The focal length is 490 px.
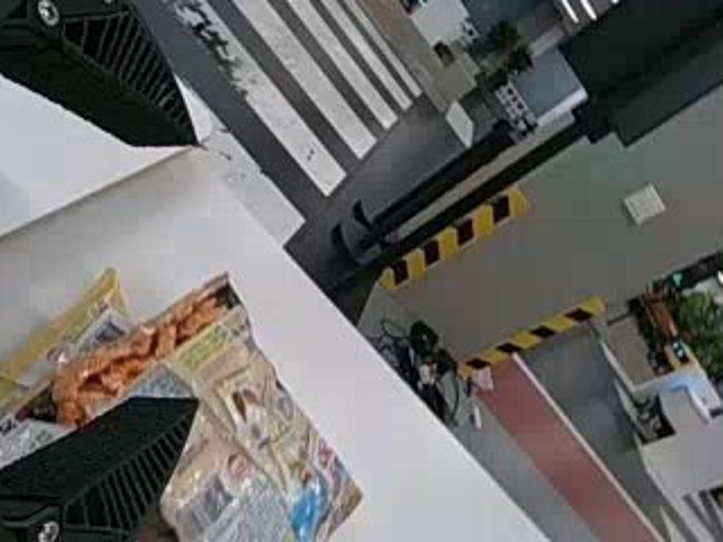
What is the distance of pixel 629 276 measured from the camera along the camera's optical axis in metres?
2.124

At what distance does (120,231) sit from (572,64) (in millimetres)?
1248

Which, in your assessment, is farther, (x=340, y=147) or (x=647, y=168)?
(x=340, y=147)

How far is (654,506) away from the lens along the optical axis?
14.804ft

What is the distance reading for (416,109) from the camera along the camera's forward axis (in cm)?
525.5

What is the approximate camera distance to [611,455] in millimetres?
4303

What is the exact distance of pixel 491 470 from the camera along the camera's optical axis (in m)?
2.331

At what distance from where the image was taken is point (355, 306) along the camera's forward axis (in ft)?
7.046

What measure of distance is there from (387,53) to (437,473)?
565.0 cm

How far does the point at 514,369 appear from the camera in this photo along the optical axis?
107.26 inches

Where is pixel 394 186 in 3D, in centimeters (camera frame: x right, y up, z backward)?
(22.8, 58.5, -338.6)

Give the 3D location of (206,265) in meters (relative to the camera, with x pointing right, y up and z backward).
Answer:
(-0.161, 0.006, -0.514)

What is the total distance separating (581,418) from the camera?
4177 mm

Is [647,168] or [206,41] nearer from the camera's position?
[647,168]

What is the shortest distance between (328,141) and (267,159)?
2.389 ft

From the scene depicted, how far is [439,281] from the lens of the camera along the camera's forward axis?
2.366 meters

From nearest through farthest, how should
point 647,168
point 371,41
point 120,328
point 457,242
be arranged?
point 120,328
point 647,168
point 457,242
point 371,41

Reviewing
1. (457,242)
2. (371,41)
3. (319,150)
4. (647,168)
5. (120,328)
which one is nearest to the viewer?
(120,328)

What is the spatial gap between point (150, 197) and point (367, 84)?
3865 millimetres

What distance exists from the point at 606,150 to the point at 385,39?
4.656m

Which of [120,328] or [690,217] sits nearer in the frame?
[120,328]

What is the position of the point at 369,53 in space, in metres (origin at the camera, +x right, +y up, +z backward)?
(0.080, 2.141, -4.791)

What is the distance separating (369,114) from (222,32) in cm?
140.9
